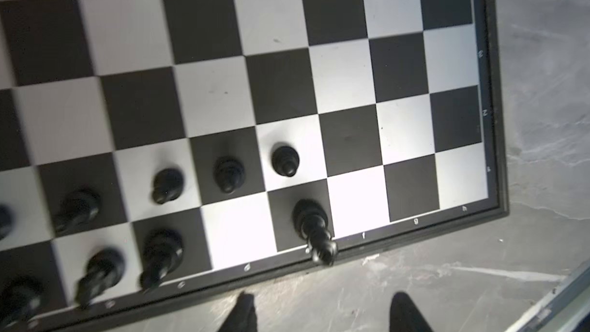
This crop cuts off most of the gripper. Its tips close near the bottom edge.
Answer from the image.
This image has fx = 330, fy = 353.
<question>How far in the gripper's pointing direction does the black chessman at 102,276 lie beyond the fingertips? [cm] No need to be exact.</question>
<answer>About 5cm.</answer>
<question>Determine the axial distance between the fingertips and the board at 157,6. [cm] No need to be exact.</question>
<answer>About 11cm.</answer>
<question>The gripper must shift which way to line up with the board, left or right?</question>
<answer>Left.</answer>
<question>Horizontal alignment with the black chessman at 102,276 requires moving which way, left or right?</question>
<answer>Left.</answer>
